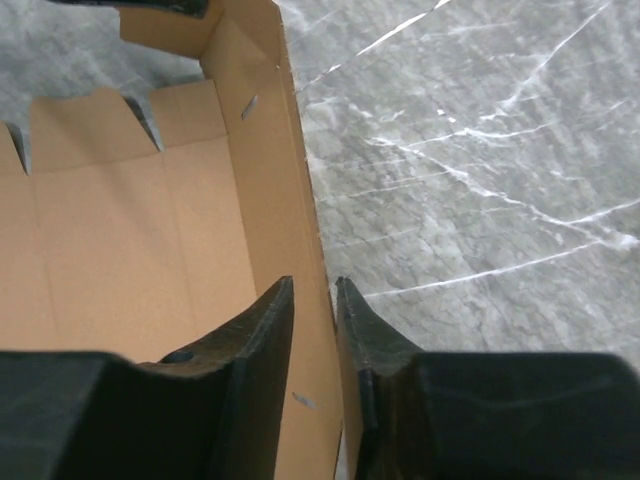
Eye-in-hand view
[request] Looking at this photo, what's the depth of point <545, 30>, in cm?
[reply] The depth is 30.2 cm.
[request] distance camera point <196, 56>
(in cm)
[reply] Depth: 27.8 cm.
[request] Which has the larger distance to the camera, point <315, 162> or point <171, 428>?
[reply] Point <315, 162> is more distant.
